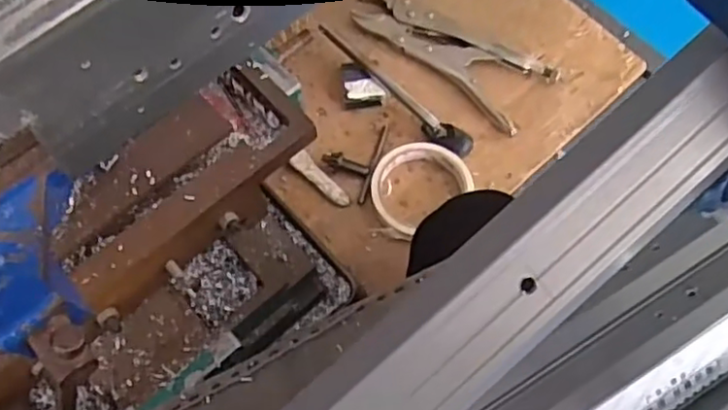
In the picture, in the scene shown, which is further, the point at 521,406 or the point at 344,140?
the point at 344,140

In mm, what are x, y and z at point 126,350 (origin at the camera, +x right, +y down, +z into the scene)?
(-172, 105, 479)

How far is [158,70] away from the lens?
13.65 inches

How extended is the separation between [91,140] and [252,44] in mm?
105

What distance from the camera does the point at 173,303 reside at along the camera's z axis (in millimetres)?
493

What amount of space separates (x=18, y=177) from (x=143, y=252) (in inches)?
5.79

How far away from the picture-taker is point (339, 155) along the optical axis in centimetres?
61.5

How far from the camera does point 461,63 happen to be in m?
0.65

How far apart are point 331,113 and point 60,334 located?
374 millimetres

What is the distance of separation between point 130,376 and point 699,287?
0.38 metres

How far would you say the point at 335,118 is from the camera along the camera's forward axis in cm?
65.3

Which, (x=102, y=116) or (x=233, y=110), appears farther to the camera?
(x=233, y=110)

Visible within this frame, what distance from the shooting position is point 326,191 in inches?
24.12

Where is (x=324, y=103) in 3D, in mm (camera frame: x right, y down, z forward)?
(-39, -101, 658)

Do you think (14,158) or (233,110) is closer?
(14,158)

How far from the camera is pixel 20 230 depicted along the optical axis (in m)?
0.31

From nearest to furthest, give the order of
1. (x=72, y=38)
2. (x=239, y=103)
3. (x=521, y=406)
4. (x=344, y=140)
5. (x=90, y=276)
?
(x=72, y=38)
(x=521, y=406)
(x=90, y=276)
(x=239, y=103)
(x=344, y=140)

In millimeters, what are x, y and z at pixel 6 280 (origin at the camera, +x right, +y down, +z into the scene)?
(-168, 35, 309)

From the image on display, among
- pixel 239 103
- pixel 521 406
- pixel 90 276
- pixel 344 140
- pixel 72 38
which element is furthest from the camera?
pixel 344 140

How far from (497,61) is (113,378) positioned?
0.44 metres

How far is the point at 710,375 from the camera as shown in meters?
0.35

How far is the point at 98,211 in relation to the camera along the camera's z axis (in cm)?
45.8

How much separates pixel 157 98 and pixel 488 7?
443 millimetres
